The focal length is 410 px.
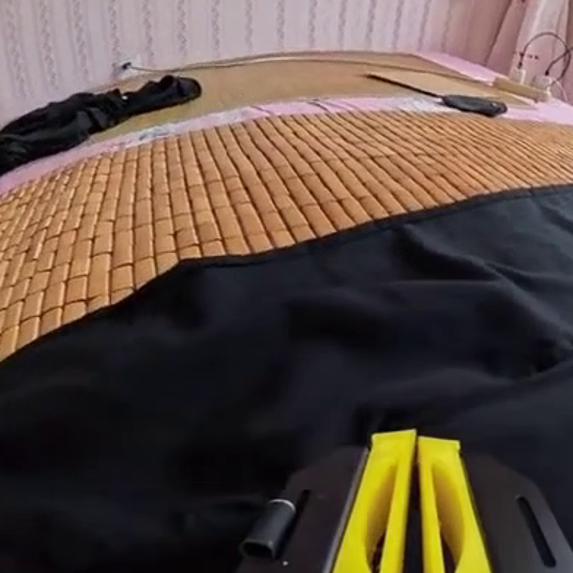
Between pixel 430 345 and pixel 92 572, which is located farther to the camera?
pixel 430 345

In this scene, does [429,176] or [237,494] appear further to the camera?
[429,176]

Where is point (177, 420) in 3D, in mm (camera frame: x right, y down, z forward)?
(-77, 84, 271)

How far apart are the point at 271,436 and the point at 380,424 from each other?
0.070 meters

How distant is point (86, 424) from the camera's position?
274 millimetres

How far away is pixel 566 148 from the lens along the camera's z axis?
856 millimetres

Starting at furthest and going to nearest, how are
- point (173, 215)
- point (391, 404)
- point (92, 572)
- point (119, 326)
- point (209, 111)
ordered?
point (209, 111), point (173, 215), point (119, 326), point (391, 404), point (92, 572)

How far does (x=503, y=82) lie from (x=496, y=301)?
4.751ft

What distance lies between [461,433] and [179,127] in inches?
36.67

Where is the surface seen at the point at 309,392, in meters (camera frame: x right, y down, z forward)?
(0.014, 0.071, 0.277)

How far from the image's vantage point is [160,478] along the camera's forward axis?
0.779 feet

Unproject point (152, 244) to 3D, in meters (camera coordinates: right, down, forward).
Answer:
(-0.165, -0.057, 0.524)

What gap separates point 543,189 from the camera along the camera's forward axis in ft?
2.016

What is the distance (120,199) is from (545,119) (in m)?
1.143

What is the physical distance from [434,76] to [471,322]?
4.631 feet

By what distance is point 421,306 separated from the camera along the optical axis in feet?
1.093

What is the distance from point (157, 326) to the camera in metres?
0.360

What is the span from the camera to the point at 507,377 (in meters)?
0.283

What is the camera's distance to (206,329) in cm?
33.5

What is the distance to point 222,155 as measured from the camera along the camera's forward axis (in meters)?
0.751

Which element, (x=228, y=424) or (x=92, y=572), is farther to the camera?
(x=228, y=424)

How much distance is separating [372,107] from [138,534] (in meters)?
1.019

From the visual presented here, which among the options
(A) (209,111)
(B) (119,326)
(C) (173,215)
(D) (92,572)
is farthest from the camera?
(A) (209,111)
